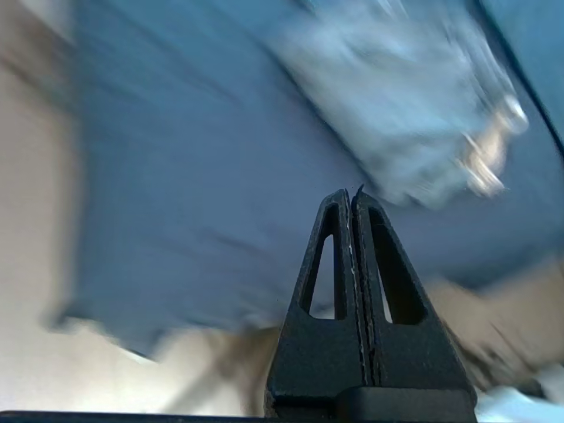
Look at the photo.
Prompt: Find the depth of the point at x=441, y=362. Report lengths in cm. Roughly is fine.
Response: 7 centimeters or so.

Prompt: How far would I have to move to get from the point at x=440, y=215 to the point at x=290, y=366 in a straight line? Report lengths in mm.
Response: 428 millimeters or so.

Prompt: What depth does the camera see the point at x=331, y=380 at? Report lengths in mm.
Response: The camera is 68 millimeters from the point at x=331, y=380.

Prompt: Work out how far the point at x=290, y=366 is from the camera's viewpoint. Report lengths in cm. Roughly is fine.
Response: The camera is 7 centimeters from the point at x=290, y=366.

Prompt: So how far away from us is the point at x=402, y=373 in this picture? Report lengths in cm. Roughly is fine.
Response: Around 7 centimeters.

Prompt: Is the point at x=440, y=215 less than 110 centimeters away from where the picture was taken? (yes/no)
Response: Yes

